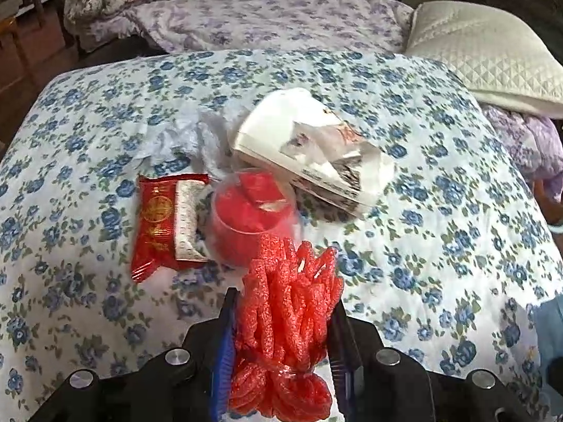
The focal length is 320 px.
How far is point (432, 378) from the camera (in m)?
0.070
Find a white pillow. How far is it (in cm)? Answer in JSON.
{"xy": [489, 54], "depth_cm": 43.6}
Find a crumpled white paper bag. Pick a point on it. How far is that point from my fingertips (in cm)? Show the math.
Where the fingertips would meet: pixel (280, 299), depth ~ 13.1 cm
Crumpled white paper bag: pixel (317, 148), depth ~ 16.7 cm
Ahead = object depth - fingertip depth = 16.7 - 13.1 = 3.6 cm
Right of the fingertips ~ 1.9 cm
Down from the fingertips ~ -7.1 cm
Distance = sqrt(ahead**2 + right**2 + down**2) = sqrt(3.6**2 + 1.9**2 + (-7.1)**2) = 8.2 cm
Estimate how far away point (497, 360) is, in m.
0.145
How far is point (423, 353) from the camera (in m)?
0.150
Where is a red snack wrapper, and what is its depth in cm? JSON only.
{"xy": [163, 226], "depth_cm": 15.9}
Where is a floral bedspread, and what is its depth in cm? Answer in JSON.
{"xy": [72, 288], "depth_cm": 15.8}
